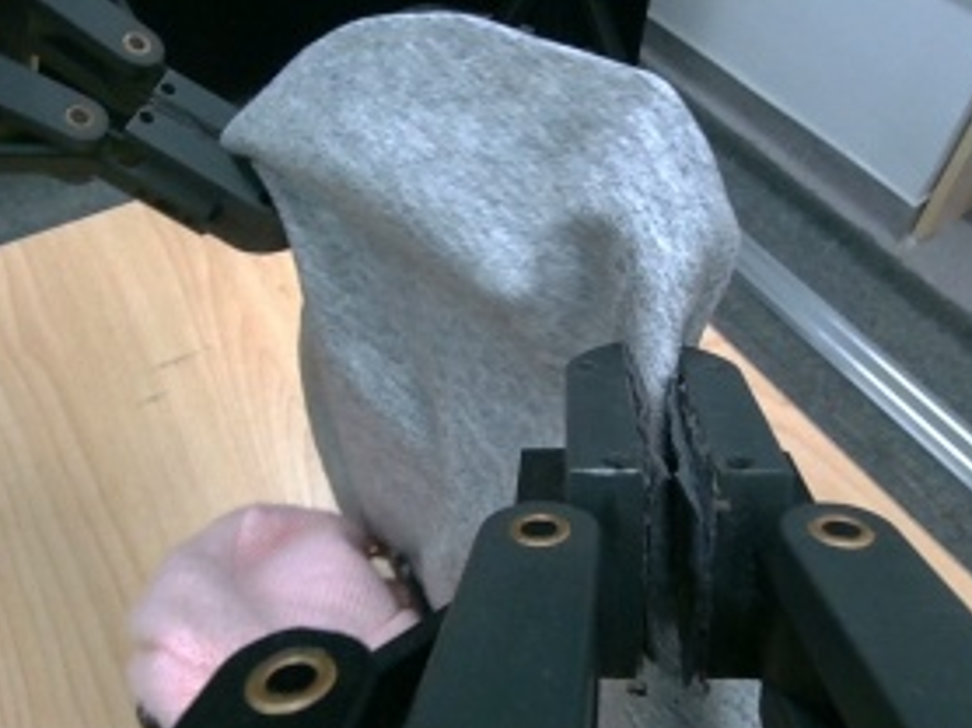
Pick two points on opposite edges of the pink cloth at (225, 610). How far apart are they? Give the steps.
Real size ≈ 5.5 cm
Edges: (134, 647), (365, 555)
Size in the image = √((365 - 134)² + (647 - 555)²) = 249 px
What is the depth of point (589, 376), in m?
0.100
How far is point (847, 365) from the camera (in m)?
1.238
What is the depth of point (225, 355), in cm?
44.0
